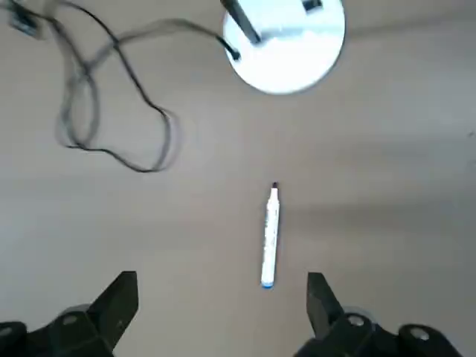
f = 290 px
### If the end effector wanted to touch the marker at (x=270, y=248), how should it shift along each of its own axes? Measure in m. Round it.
right by 0.04, down by 0.06 and forward by 0.21

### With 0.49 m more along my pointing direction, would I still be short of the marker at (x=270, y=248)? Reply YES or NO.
NO.

